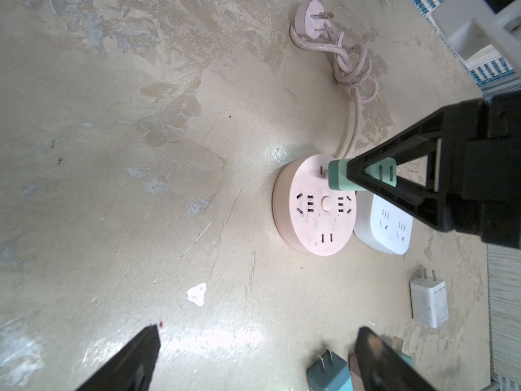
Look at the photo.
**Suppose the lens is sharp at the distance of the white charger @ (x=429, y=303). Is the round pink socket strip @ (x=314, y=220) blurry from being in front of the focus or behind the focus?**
In front of the focus.

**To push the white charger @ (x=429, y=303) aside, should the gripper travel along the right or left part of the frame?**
Right.

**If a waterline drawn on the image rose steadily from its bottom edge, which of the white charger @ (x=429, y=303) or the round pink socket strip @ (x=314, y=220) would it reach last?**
The round pink socket strip.

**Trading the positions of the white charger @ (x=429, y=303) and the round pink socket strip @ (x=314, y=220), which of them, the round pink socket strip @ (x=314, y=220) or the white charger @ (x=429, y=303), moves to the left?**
The white charger.

